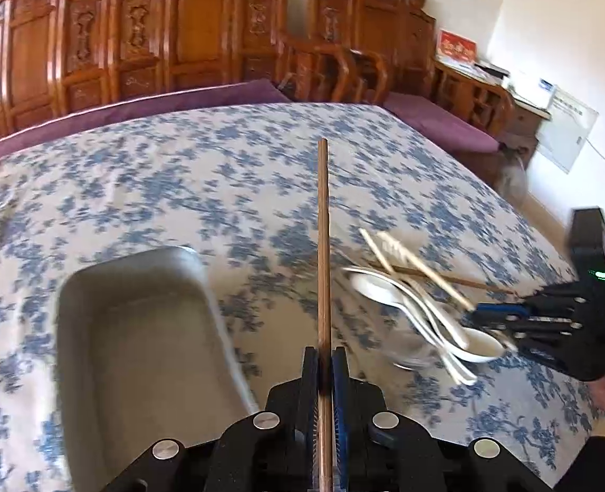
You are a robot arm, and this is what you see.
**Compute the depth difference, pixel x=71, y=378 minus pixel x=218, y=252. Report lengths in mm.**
-154mm

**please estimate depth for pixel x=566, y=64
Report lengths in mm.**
1119mm

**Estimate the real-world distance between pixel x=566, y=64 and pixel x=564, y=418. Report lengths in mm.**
1906mm

